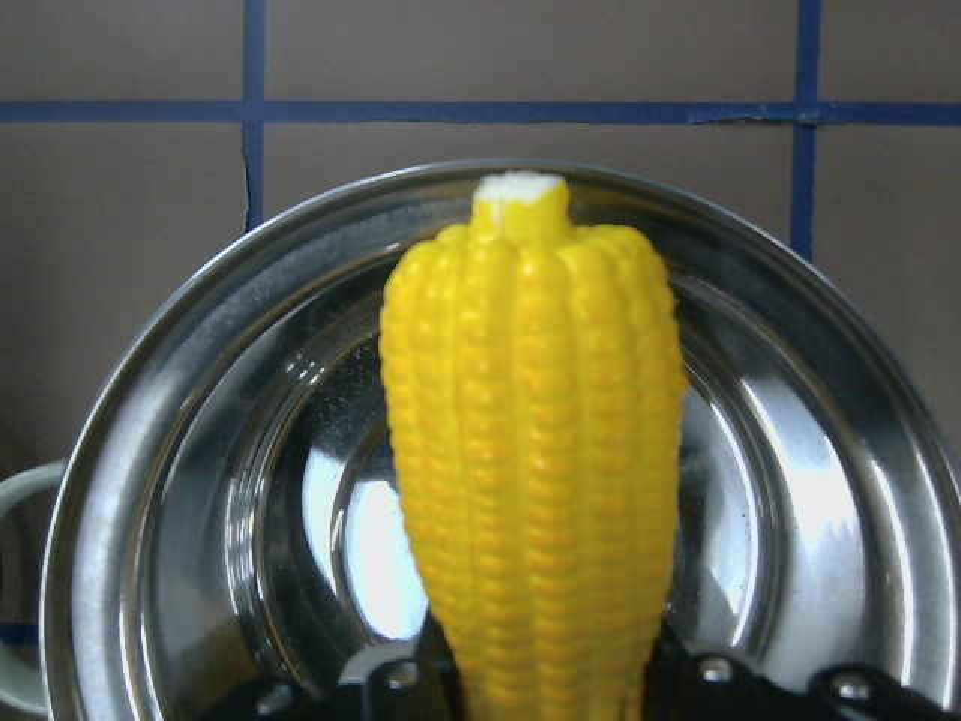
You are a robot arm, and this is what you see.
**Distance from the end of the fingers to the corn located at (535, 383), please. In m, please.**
0.070 m

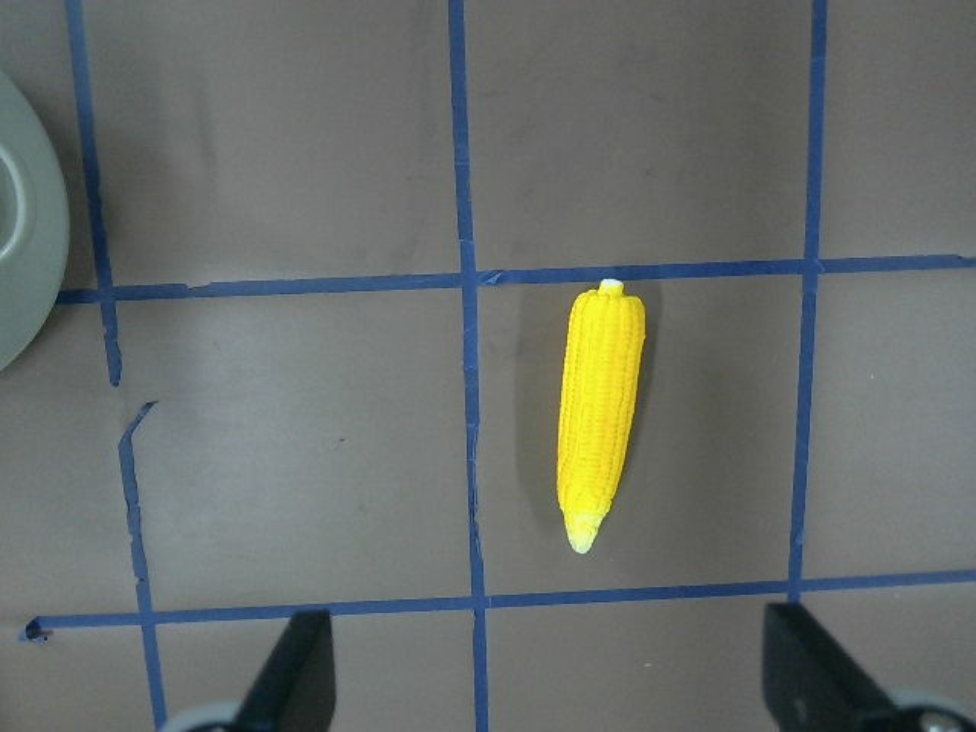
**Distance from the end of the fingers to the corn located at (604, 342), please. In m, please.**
0.306 m

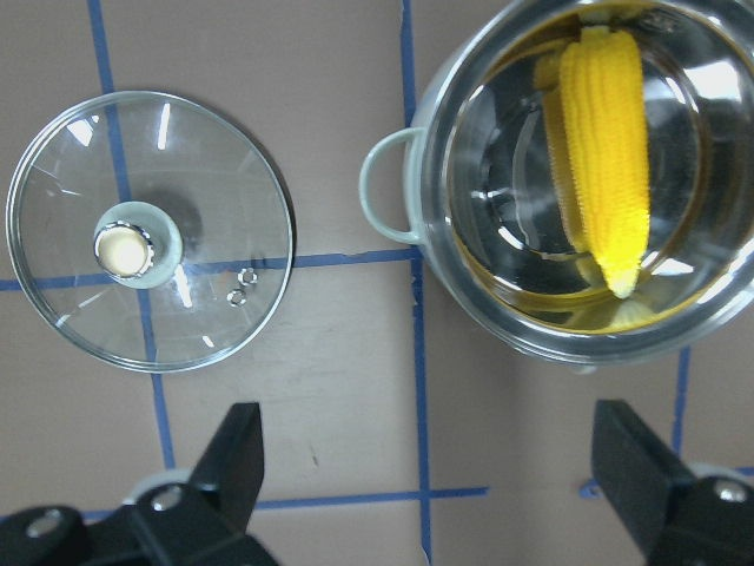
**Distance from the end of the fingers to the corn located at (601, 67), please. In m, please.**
0.290 m

